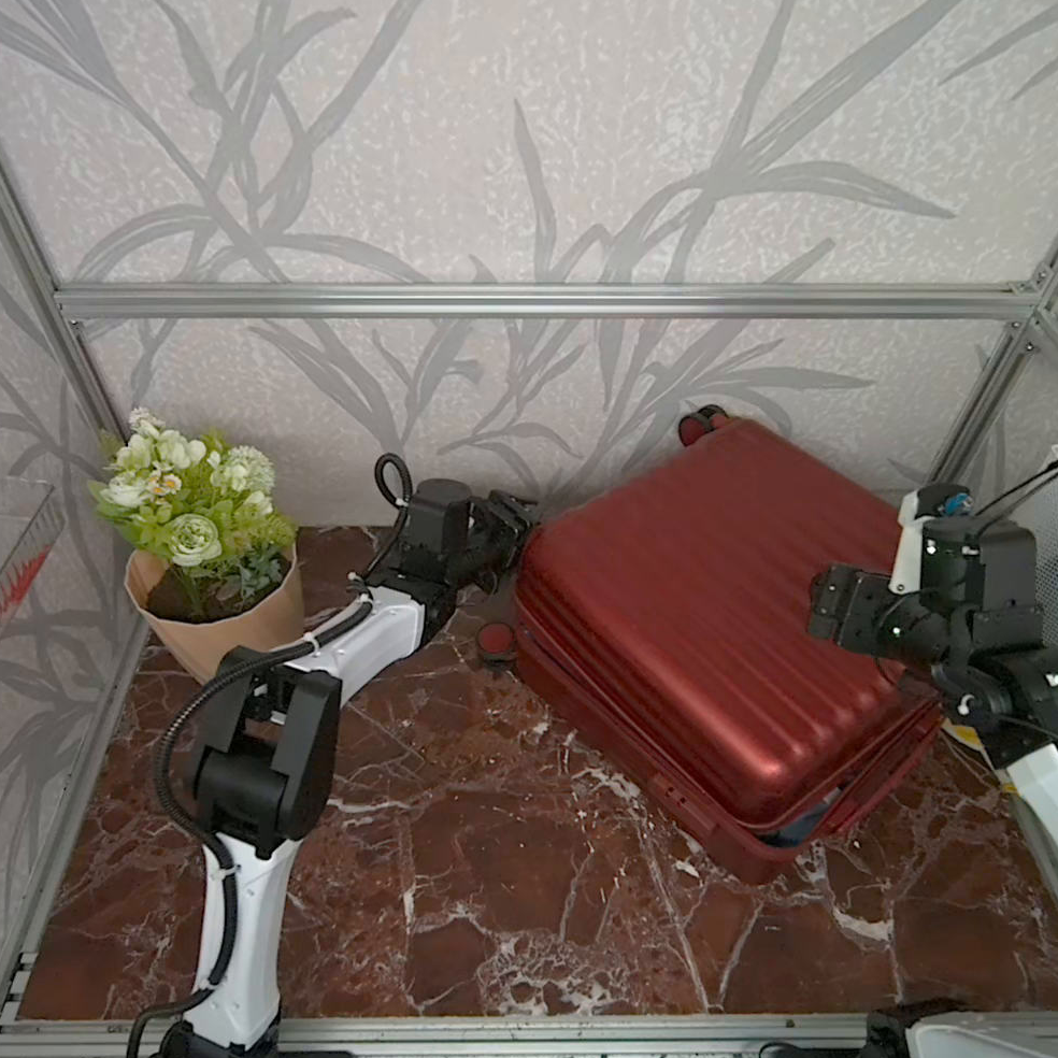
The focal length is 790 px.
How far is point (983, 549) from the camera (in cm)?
50.5
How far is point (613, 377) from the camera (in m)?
1.08
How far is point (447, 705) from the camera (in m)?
1.03
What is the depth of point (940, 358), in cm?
104.9
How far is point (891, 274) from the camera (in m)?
0.97
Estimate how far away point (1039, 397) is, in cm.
100.2
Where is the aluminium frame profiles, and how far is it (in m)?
(179, 300), 0.957 m
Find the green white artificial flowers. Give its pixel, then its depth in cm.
(206, 506), 86.6 cm
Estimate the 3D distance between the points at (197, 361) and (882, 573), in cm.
86.8
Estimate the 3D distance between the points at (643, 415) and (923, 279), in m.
0.38
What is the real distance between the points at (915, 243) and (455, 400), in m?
0.60
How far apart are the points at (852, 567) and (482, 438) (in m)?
0.62
